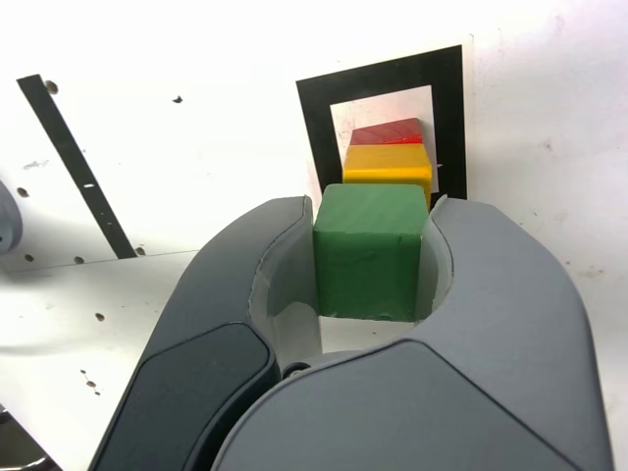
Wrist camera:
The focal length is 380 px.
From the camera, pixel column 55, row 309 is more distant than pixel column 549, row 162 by 14.0 cm.
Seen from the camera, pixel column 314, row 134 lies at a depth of 25.2 cm.
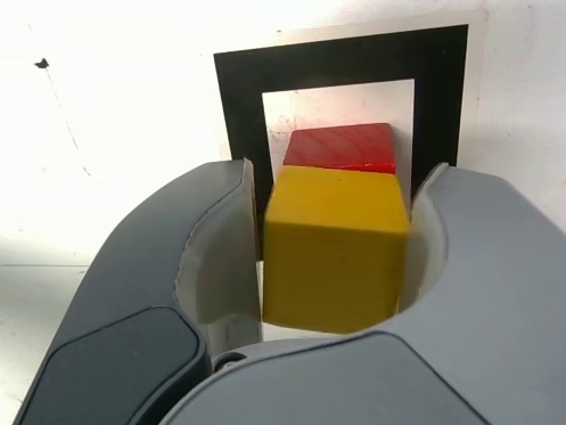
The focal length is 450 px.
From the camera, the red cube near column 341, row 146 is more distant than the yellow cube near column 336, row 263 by 5.2 cm.
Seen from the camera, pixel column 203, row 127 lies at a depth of 19.9 cm.
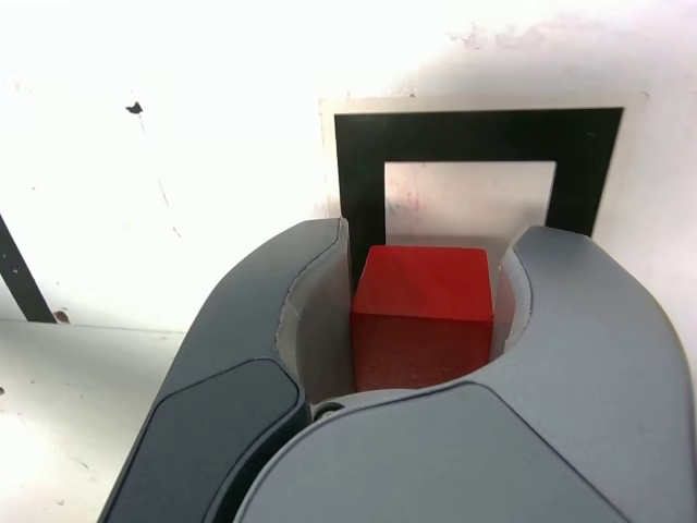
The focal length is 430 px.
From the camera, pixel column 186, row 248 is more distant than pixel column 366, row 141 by 3.9 cm.
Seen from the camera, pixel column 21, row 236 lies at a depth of 21.2 cm.
